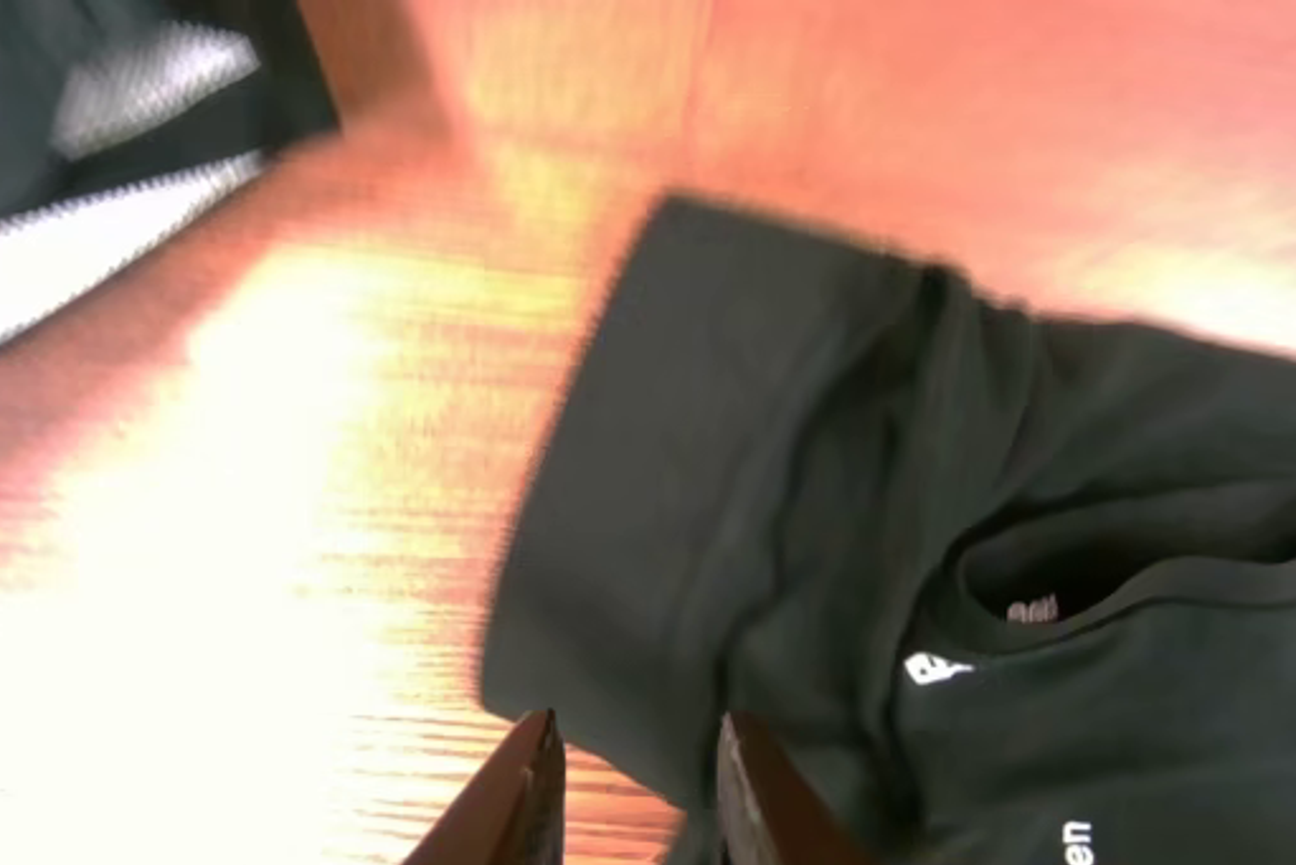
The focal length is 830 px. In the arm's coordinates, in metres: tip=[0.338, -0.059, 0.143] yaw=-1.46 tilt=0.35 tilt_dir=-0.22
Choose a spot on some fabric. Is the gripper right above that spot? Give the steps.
Fabric: at (1020, 546)
Going straight down, the gripper lands at: (584, 509)
Error right in the image ≈ 0.138 m
Error up in the image ≈ -0.013 m
Image right, in the arm's axes = (cos(yaw), sin(yaw)) = (cos(-1.46), sin(-1.46)) = (0.111, -0.994)
Image up, in the arm's axes = (-sin(yaw), cos(yaw)) = (0.994, 0.111)
Move = error right × image right + error up × image up = 0.138 × (0.111, -0.994) + (-0.013) × (0.994, 0.111) = (0.002, -0.139) m
New position = tip + move = (0.338, -0.059) + (0.002, -0.139) = (0.340, -0.198) m
Distance to move = √(0.002² + (-0.139)²) = 0.139 m
Lined up (within 0.02 m)? 0.139 ≥ 0.02, so no
